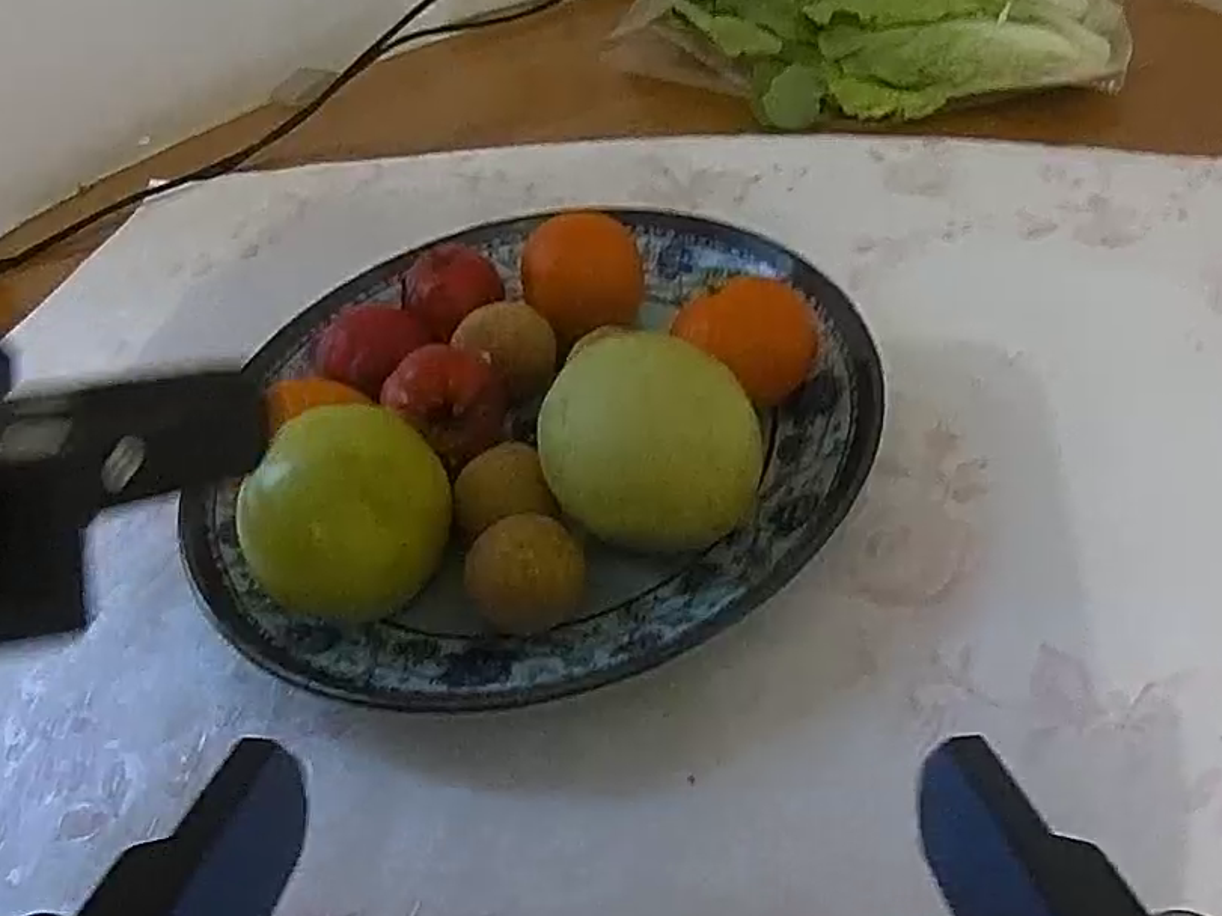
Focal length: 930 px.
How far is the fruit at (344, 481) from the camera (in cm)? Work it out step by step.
Physical size ≈ 4.4 cm
Endpoints: (344, 406), (344, 621)
Apparent size = 621 − 406 = 215 px
Distance = focal length × physical size ÷ apparent size = 930 × 4.4 ÷ 215 = 19.0 cm
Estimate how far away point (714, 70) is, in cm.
36.2
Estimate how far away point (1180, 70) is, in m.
0.37
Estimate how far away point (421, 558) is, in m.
0.18
